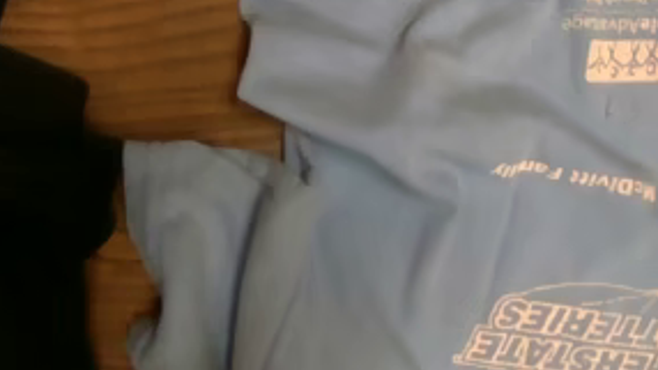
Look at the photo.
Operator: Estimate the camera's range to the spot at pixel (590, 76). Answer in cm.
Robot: 31.3 cm
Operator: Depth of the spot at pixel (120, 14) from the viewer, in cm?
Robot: 30.0 cm
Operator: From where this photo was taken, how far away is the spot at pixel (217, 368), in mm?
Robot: 309 mm
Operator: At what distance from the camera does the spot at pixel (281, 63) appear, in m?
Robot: 0.305 m
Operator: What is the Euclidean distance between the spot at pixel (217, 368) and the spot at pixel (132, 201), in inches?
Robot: 3.0 in
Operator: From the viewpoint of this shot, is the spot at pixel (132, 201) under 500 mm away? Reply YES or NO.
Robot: YES
